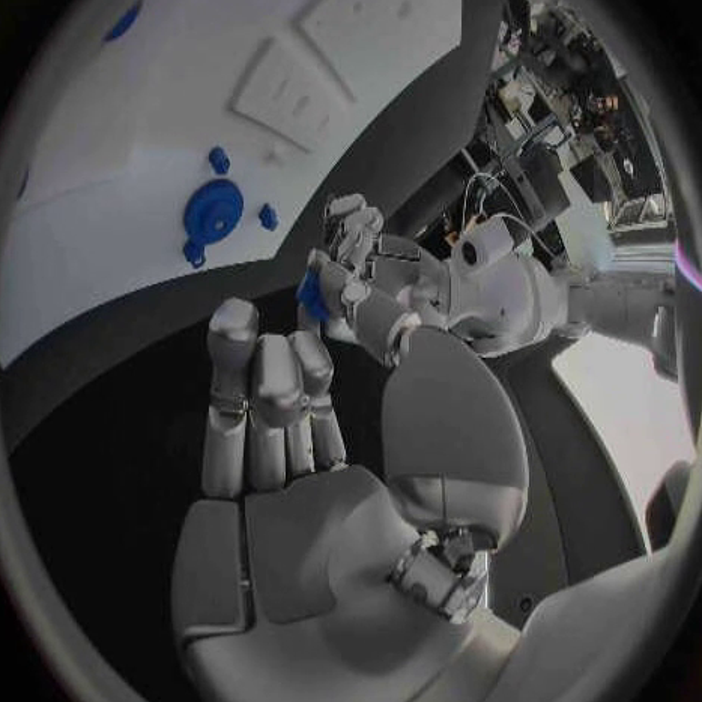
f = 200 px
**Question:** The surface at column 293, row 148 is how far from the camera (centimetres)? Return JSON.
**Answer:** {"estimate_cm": 16.3}

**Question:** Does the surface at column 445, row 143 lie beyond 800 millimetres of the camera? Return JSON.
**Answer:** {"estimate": false}

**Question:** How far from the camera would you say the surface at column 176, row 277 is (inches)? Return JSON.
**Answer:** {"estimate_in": 7.1}

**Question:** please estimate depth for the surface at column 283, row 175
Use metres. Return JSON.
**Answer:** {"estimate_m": 0.187}

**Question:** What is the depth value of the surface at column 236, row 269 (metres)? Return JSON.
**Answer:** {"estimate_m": 0.281}

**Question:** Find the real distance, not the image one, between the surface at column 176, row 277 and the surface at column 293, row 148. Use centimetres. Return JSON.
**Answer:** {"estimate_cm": 17.8}

